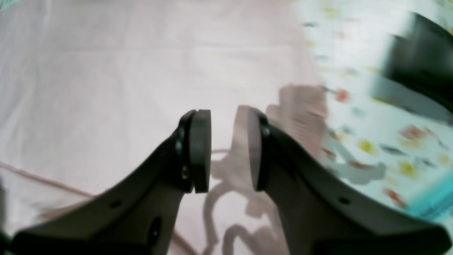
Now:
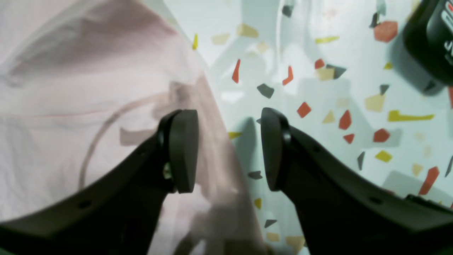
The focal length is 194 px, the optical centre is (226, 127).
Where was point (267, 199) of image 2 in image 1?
[339, 44]
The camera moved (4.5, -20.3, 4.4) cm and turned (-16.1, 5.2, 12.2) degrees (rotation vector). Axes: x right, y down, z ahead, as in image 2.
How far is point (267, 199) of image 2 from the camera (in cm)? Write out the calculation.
Same point in image 1: (339, 44)
Lens distortion: small
With the camera's turn undone = (339, 44) rotated by (16.1, -5.2, -12.2) degrees = (307, -50)
Disparity in y = -50 - 199 = -249 px
Pixels from centre = -50 - 127 = -177 px
Depth = (focal length * move down - pixels from centre * move ahead) / disparity = (194 * (-20.3) - (-177) * 4.4) / (-249) = (-3938.2 - (-778.8)) / (-249) = -3159.4 / (-249) = 12.7 cm
